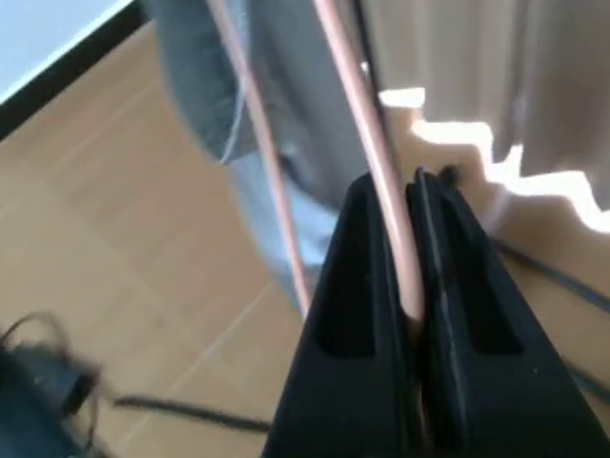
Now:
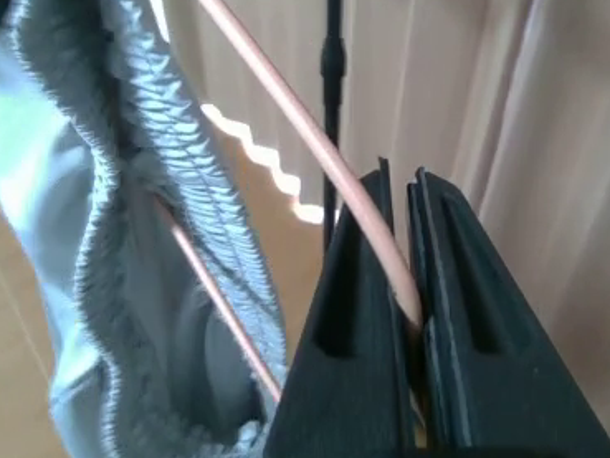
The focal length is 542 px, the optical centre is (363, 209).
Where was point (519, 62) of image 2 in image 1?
out of view
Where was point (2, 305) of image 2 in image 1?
[86, 240]
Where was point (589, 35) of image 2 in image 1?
out of view
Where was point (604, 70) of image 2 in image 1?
out of view
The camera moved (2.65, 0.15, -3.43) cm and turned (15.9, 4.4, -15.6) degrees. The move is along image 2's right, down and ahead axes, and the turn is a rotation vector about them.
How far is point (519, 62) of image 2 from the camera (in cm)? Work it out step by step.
Match in image 1: out of view, so can't triangulate
Depth by eye ≈ 78.5 cm
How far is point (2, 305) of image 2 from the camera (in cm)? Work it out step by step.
Match in image 1: (86, 240)
Lens distortion: small
Corrected for the turn = (86, 240) rotated by (-15.9, -4.4, 15.6) degrees = (1, 310)
Parallax in y = 310 - 305 = 5 px, too small to triangulate
Depth by eye ≈ 133.4 cm
